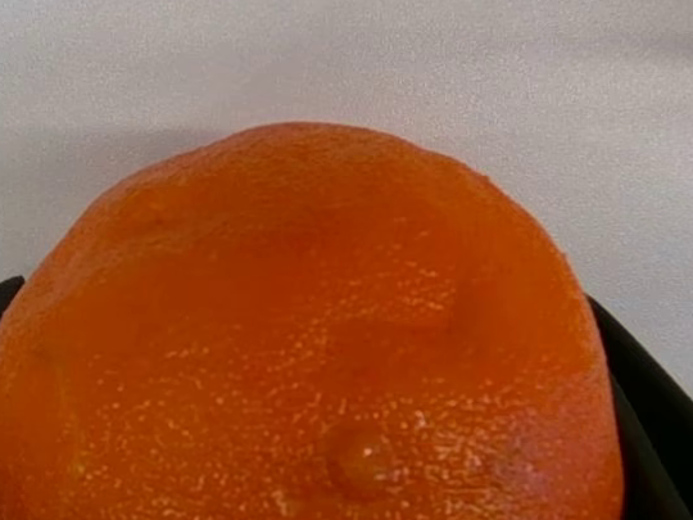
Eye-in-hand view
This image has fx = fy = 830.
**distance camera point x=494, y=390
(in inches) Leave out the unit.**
2.9

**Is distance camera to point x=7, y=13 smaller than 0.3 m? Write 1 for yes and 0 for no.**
1

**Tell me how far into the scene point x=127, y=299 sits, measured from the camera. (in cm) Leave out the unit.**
7.4

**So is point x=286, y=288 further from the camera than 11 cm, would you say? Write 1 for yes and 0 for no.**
0

